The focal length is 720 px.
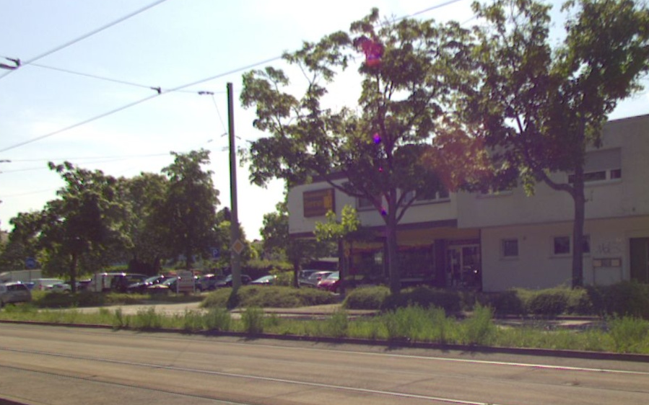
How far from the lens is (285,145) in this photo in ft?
86.9

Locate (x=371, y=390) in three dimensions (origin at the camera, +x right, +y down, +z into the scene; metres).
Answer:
(0.60, 2.34, 9.02)

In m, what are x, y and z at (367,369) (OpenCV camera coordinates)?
(0.68, 2.53, 11.02)

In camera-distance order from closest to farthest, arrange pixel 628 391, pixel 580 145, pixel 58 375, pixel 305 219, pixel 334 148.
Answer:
pixel 628 391
pixel 58 375
pixel 580 145
pixel 334 148
pixel 305 219

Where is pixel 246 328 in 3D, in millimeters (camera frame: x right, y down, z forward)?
(-1835, 2950, 17177)

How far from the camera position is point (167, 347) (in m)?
15.9

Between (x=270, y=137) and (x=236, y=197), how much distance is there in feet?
16.1

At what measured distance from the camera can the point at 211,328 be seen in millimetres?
17911

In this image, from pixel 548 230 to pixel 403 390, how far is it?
25.2 meters

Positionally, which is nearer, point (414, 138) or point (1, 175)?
point (414, 138)

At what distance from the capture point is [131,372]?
11.7m

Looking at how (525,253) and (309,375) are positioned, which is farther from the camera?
(525,253)

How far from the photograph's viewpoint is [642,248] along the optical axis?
2961 cm

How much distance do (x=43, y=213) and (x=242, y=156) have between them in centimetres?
2587

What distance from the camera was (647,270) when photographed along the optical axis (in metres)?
29.3

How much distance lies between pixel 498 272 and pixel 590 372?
25076 mm

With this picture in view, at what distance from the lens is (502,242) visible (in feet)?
112

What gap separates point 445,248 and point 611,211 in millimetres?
10423

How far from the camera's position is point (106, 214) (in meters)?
45.5

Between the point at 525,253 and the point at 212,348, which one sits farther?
the point at 525,253

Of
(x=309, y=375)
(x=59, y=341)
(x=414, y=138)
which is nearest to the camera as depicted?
(x=309, y=375)

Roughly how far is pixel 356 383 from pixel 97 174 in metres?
43.1

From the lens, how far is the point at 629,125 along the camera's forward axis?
27861 mm
